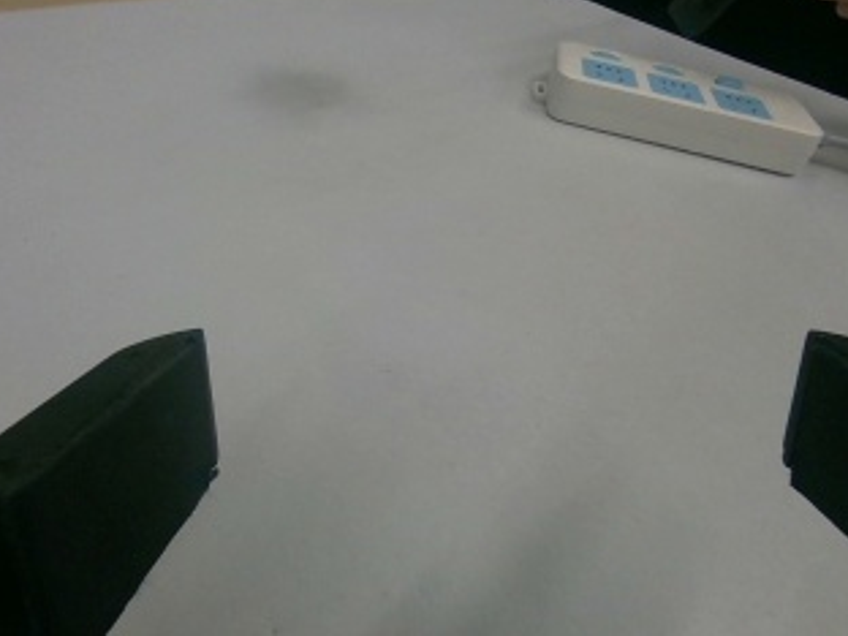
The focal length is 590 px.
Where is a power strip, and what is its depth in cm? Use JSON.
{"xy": [702, 112], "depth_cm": 35.1}
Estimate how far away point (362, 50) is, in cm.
39.4
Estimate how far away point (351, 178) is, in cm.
28.2
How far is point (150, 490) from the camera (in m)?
0.07
